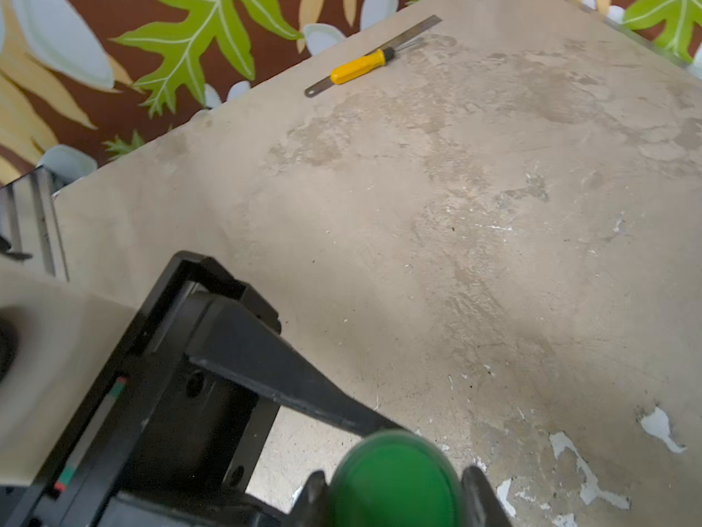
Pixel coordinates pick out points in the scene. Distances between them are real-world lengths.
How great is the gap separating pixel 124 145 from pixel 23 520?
55.0 centimetres

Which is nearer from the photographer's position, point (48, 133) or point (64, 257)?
point (64, 257)

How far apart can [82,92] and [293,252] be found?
336 millimetres

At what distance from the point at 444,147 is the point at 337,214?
0.143 metres

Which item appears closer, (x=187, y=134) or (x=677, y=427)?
(x=677, y=427)

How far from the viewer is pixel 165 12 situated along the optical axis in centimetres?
48.4

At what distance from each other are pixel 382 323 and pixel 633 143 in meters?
0.324

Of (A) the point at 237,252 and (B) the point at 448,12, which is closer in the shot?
(A) the point at 237,252

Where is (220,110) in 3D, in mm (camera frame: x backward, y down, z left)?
(-529, -189, 170)

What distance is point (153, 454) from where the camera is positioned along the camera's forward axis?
0.117 meters

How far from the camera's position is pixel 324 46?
607 mm

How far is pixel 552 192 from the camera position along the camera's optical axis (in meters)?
0.367

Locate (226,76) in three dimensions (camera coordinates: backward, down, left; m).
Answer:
(-0.567, -0.247, 0.174)

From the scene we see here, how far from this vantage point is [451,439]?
0.923 ft

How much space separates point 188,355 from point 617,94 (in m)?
0.509

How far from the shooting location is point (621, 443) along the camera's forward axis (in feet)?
0.833

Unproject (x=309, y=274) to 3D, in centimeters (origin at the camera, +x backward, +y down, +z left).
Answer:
(-38.0, 1.1, 3.9)

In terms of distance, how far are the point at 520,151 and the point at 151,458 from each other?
412 mm

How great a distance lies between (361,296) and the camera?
35.6 cm

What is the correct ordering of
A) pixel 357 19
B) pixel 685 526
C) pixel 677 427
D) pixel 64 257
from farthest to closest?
1. pixel 357 19
2. pixel 64 257
3. pixel 677 427
4. pixel 685 526

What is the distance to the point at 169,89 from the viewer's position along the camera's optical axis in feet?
1.777

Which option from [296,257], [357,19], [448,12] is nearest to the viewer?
[296,257]

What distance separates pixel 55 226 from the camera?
1.578 feet
